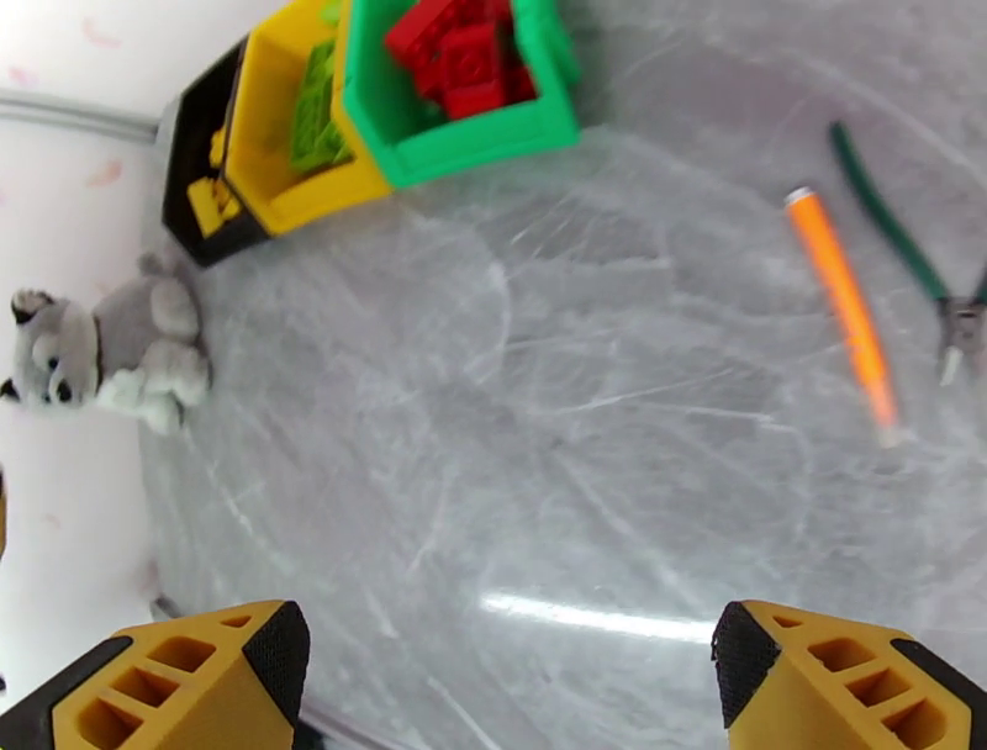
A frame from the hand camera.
* **left-right and up-down from the tool axis to the orange stick at (807, 212):** right by 14.3 cm; up by 5.8 cm
